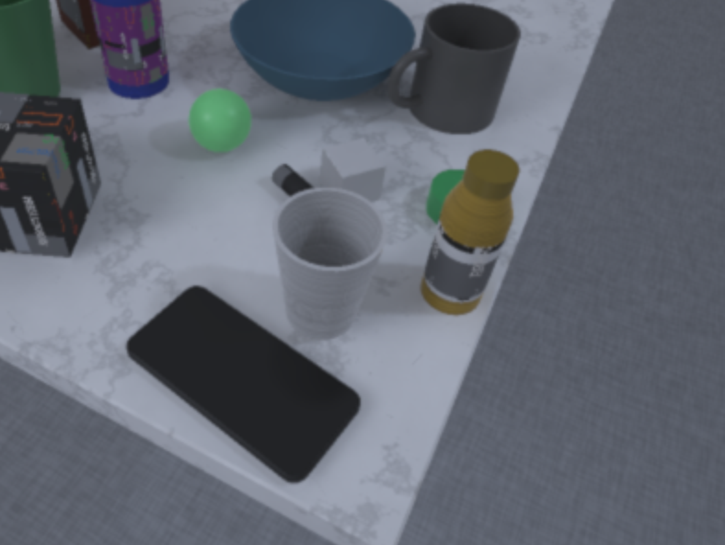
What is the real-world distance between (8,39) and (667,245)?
54.16 inches

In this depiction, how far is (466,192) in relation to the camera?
1.293 ft

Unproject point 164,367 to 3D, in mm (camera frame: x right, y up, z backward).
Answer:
(-123, -59, -399)

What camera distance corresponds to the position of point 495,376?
4.004 feet

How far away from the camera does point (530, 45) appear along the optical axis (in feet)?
2.325

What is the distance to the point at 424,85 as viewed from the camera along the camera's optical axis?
575mm

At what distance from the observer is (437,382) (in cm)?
42.7

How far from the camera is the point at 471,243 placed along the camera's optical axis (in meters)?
0.407

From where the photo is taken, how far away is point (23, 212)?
41.8 centimetres

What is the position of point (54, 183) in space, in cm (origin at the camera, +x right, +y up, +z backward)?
(-20.4, 5.9, -41.0)

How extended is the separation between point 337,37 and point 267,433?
1.428ft

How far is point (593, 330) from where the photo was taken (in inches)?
51.78

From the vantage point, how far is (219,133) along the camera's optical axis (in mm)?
511

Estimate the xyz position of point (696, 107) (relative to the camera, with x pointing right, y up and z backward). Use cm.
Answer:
(89.6, 44.9, -185.2)

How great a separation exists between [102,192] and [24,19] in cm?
15.2
